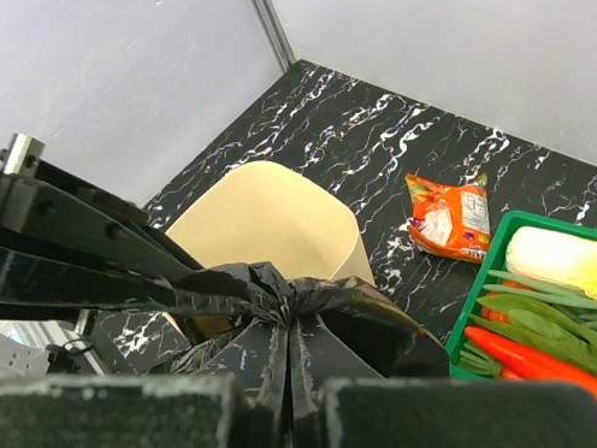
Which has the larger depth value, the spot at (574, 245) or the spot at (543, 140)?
The spot at (543, 140).
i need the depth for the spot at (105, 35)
83.0 centimeters.
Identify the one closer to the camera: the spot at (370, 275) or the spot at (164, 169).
The spot at (370, 275).
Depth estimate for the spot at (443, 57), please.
77.7 centimeters.
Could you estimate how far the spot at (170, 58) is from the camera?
93.2 centimeters.
